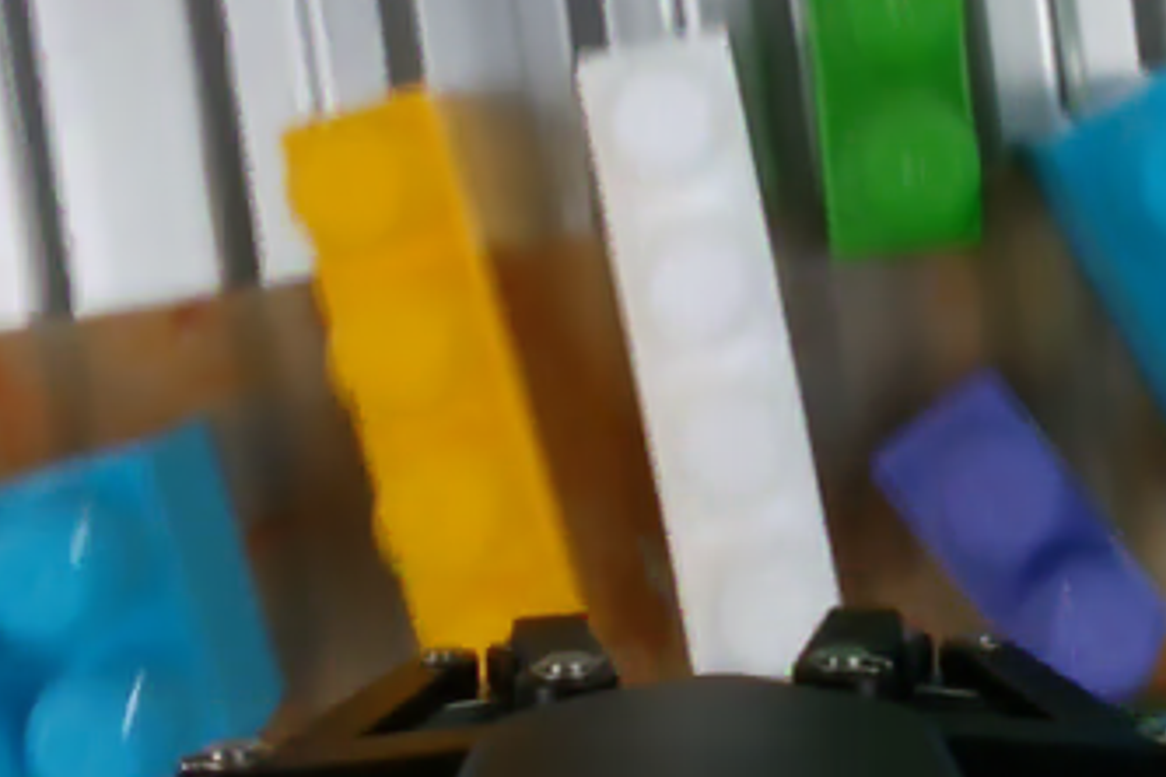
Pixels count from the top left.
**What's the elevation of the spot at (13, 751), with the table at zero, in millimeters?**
48

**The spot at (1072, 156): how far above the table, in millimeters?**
39

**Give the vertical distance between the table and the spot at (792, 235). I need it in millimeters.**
0

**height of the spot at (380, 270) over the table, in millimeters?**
30

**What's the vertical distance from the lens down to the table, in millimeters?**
338

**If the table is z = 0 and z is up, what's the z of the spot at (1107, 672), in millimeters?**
38

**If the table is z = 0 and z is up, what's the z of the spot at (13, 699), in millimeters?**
43

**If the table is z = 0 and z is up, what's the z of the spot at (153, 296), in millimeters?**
0

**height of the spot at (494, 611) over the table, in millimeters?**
31

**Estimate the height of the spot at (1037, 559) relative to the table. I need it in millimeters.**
30

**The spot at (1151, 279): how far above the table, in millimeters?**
44

